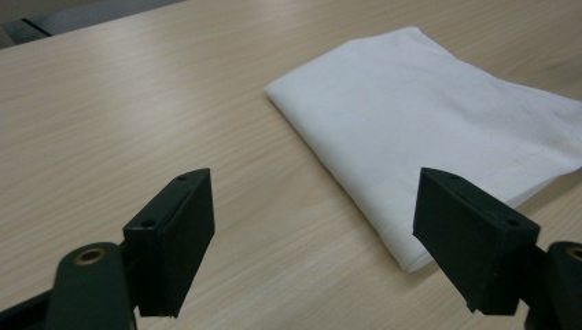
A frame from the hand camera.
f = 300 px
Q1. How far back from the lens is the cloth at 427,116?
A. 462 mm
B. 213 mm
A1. B

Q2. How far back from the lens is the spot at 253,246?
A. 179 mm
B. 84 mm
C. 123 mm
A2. A

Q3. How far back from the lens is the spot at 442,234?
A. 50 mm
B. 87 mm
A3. B

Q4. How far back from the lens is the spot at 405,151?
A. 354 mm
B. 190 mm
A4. B

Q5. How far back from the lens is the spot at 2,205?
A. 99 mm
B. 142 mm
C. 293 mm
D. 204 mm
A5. D

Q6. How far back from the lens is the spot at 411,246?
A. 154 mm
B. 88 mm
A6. A

